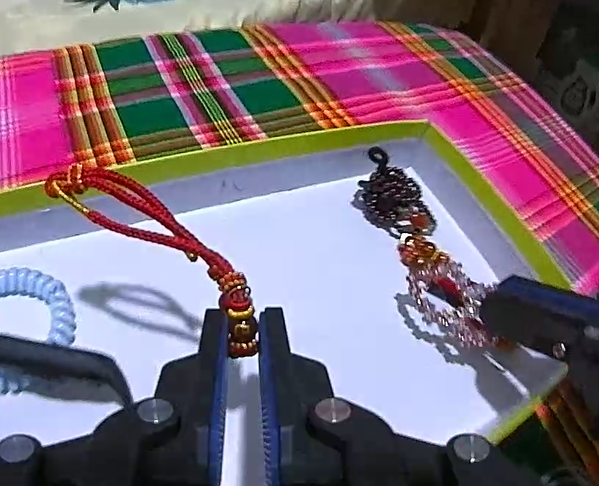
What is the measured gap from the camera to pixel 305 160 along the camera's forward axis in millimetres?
217

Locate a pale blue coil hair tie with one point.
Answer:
(12,286)

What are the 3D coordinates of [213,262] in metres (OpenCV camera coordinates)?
(-0.026, 0.006, 0.133)

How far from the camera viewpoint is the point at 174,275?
7.13 inches

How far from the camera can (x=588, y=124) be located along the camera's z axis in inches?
44.47

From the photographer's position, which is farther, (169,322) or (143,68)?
(143,68)

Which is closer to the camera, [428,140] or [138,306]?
[138,306]

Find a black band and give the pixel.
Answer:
(27,362)

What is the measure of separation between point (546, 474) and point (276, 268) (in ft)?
0.511

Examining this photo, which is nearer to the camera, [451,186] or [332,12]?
[451,186]

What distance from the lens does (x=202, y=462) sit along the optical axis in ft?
0.221

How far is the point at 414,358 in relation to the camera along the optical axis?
0.182 metres

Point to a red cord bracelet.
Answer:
[144,208]

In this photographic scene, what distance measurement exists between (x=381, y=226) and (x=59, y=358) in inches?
6.29

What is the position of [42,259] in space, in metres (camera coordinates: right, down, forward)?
(-0.108, 0.009, 0.169)

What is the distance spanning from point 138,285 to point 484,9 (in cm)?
119.6

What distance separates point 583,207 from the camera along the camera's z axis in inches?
11.09

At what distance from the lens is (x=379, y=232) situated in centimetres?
22.2

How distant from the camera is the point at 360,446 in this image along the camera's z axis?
0.071 m

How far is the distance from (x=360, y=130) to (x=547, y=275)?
118mm
